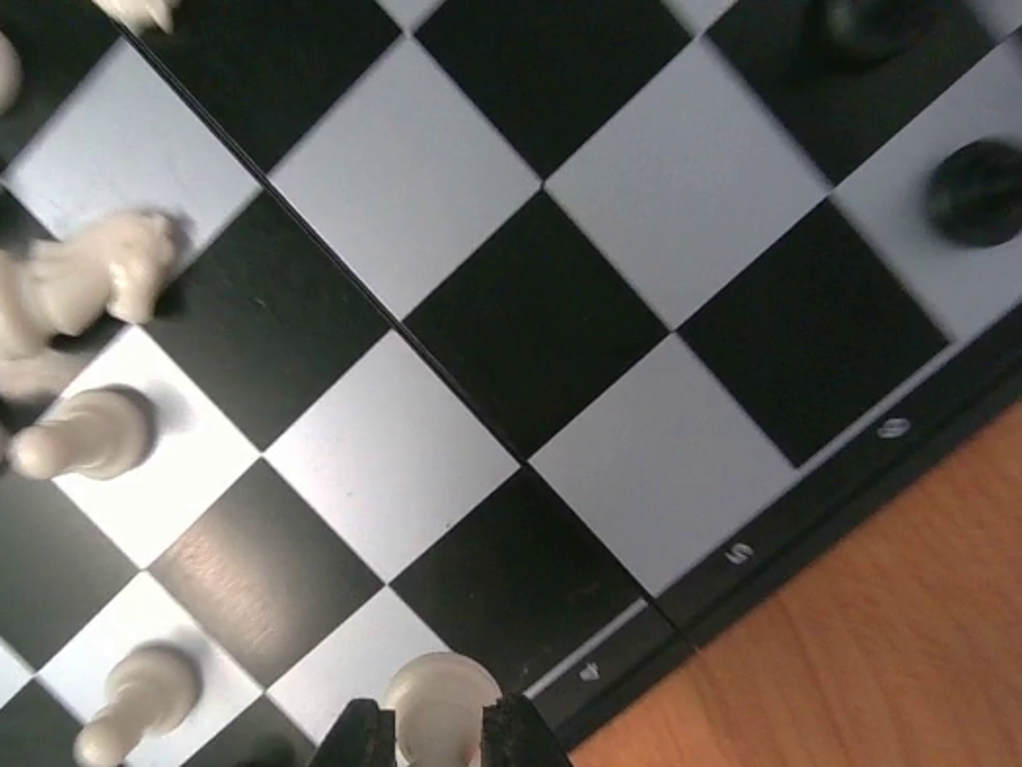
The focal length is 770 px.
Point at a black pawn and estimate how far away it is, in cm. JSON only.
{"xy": [991, 185], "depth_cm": 10.7}
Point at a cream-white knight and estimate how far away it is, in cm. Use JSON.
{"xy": [111, 267], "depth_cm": 12.1}
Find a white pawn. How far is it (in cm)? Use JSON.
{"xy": [156, 682], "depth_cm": 13.6}
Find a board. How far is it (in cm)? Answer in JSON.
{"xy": [567, 310], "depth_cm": 12.4}
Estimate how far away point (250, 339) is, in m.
0.129
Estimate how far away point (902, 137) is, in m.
0.116
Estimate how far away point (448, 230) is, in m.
0.124
